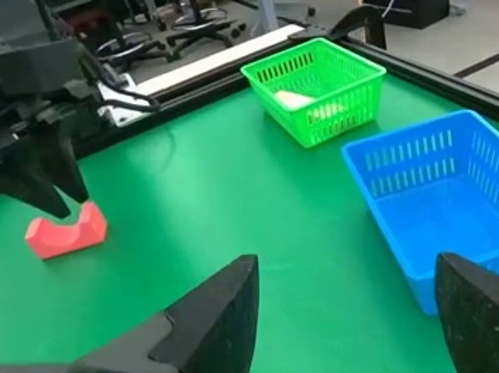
If the wrist turned the camera away from the blue basket at pixel (463, 199), would it be turning left or right?
A. left B. right
-> A
The blue basket at pixel (463, 199) never gets reached by a sideways scan starting at the image centre if the scan goes which way, right or left?
A. left B. right
-> A
